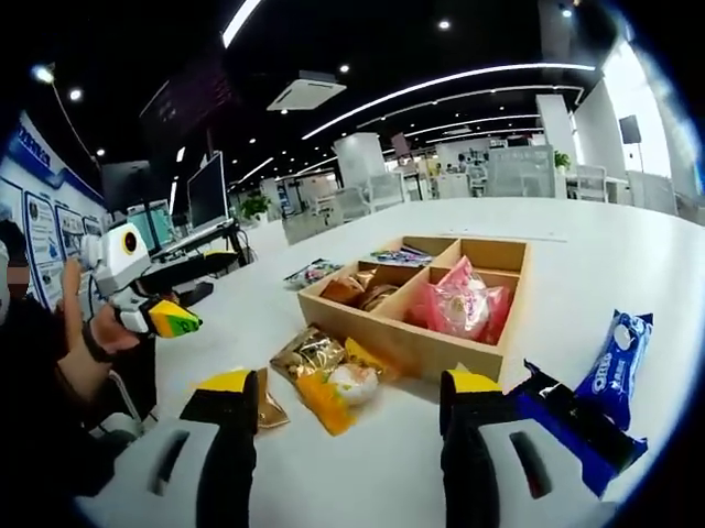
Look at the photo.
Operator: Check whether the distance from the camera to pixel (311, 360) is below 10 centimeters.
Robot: no
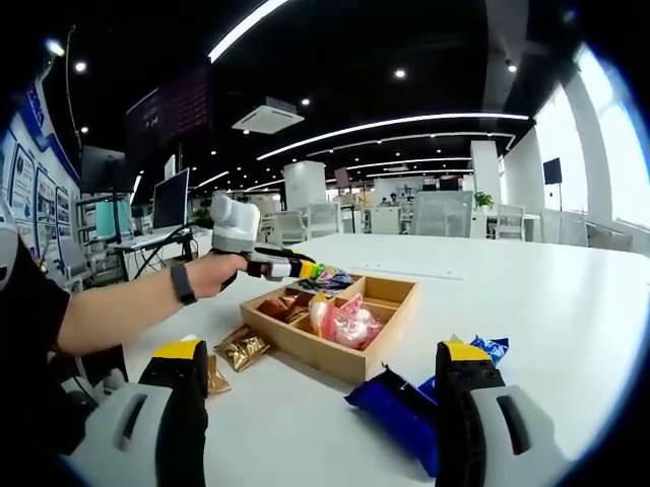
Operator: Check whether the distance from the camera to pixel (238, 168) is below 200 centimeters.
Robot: no
